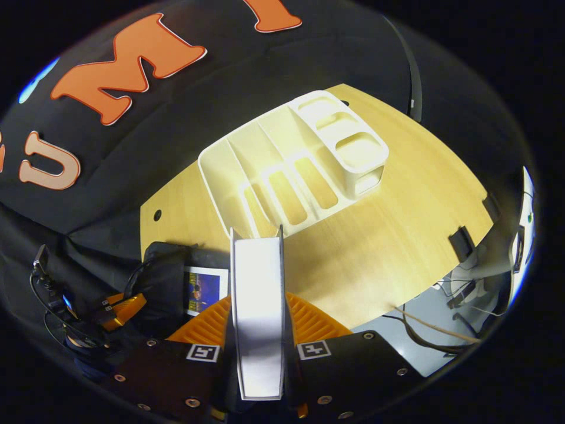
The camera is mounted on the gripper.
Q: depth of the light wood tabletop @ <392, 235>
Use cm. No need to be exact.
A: 36
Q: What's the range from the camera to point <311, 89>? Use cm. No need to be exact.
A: 55
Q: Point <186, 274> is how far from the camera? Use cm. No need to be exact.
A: 42
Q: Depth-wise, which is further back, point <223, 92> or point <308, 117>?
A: point <223, 92>
